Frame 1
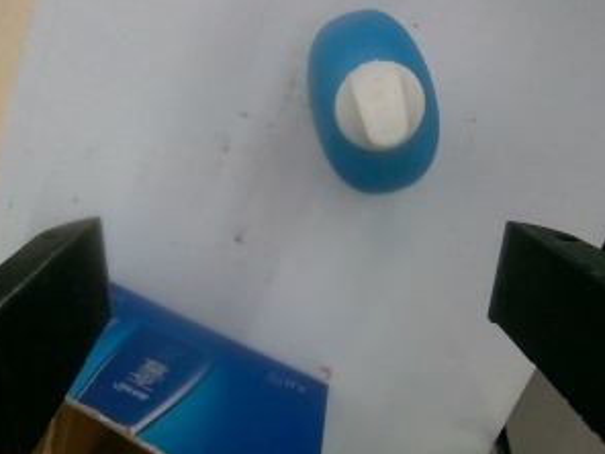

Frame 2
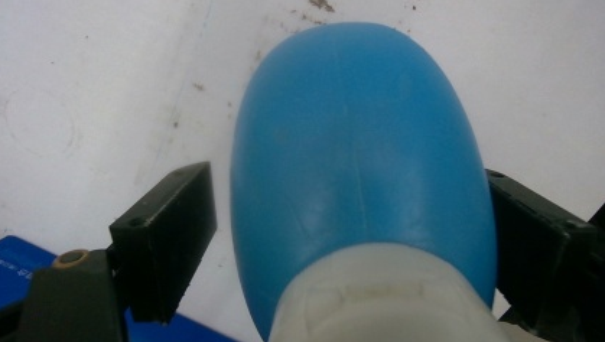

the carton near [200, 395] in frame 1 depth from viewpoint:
28.9 centimeters.
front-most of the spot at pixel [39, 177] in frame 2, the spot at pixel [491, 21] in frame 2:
The spot at pixel [491, 21] in frame 2.
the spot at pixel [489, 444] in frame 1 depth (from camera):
38.0 centimeters.
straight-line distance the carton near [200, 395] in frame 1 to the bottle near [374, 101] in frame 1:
22.3 centimeters.
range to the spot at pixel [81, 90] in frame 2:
21.7 centimeters.
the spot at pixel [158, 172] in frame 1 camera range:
37.5 centimeters.
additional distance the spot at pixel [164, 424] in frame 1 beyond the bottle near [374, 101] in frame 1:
8.6 centimeters.
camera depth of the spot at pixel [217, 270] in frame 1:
38.1 centimeters.
